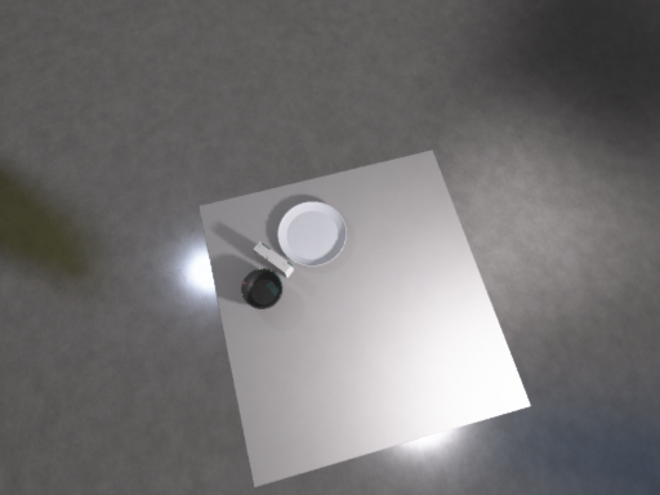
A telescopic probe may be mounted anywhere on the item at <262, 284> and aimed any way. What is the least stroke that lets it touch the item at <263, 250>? 1.2cm.
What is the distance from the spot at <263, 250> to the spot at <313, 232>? 14.7cm.
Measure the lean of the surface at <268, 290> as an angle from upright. 89°.
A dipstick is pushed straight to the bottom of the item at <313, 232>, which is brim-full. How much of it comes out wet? 1.3cm.
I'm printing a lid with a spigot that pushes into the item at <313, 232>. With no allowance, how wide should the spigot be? 17.4cm.
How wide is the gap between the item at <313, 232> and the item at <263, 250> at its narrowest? 1.5cm.
